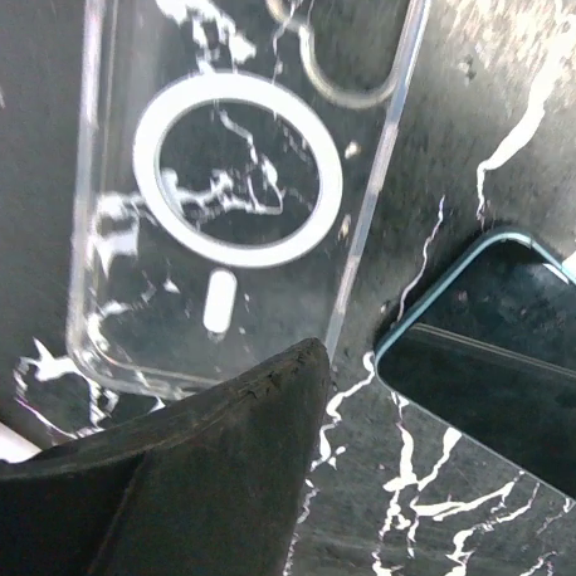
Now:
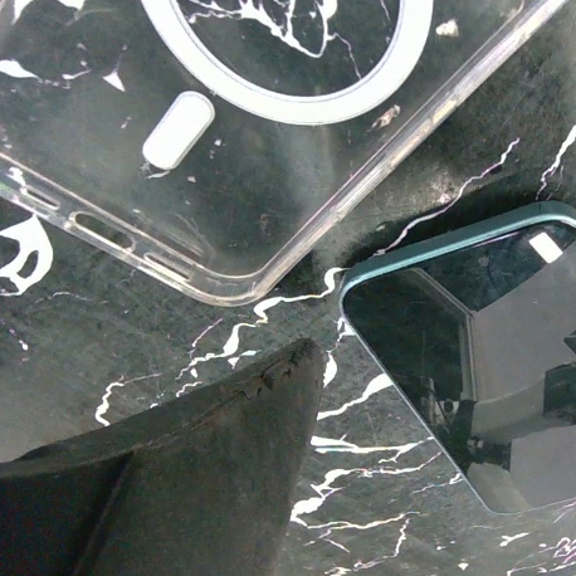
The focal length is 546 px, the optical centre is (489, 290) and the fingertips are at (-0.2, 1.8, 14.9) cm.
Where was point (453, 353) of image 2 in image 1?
[486, 382]
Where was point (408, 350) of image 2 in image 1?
[449, 394]
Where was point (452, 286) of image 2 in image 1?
[451, 326]
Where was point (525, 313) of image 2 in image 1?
[521, 325]
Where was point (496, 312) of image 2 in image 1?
[497, 333]
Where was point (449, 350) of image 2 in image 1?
[481, 381]
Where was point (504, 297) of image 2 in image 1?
[496, 318]
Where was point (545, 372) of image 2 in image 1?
[572, 369]
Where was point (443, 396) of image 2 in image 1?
[506, 426]
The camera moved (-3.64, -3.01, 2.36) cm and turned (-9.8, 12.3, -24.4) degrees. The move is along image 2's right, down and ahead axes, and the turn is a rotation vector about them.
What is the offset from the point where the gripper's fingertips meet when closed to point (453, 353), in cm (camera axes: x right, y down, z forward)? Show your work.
Same point in image 1: (486, 382)
Lens distortion: small
Corrected for the turn = (486, 382) rotated by (9.8, -12.3, 24.4) degrees = (352, 257)
Parallax in x = 352 - 453 = -101 px
Pixels from centre = 352 - 489 = -137 px
Depth = (focal length · move right - pixels from centre · move ahead) / parallax = (546 · (-3.64) - (-137) · 2.36) / (-101) = (-1987.44 - (-323.32)) / (-101) = -1664.12 / (-101) = 16.5 cm
Right of the camera = (x - centre x) · depth / focal length = (453 - 489) · 16.5 / 546 = -1.1 cm
Down from the camera = (y - centre y) · depth / focal length = (353 - 290) · 16.5 / 546 = 1.9 cm
Offset = (right, down, depth) - fingertips = (-1.1, 1.9, 16.5) - (-0.2, 1.8, 14.9) = (-0.9, 0.1, 1.6) cm
Would the fingertips close on that exact spot? maybe
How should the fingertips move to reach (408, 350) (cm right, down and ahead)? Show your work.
Same point in image 1: (449, 394)
Lens distortion: small
Corrected for the turn = (449, 394) rotated by (9.8, -12.3, 24.4) degrees = (311, 253)
Parallax in x = 311 - 408 = -97 px
Pixels from centre = 311 - 489 = -178 px
Depth = (focal length · move right - pixels from centre · move ahead) / parallax = (546 · (-3.64) - (-178) · 2.36) / (-97) = (-1987.44 - (-420.08)) / (-97) = -1567.36 / (-97) = 16.2 cm
Right of the camera = (x - centre x) · depth / focal length = (408 - 489) · 16.2 / 546 = -2.4 cm
Down from the camera = (y - centre y) · depth / focal length = (350 - 290) · 16.2 / 546 = 1.8 cm
Offset = (right, down, depth) - fingertips = (-2.4, 1.8, 16.2) - (-0.2, 1.8, 14.9) = (-2.2, 0.0, 1.3) cm
Would the fingertips close on that exact spot? maybe
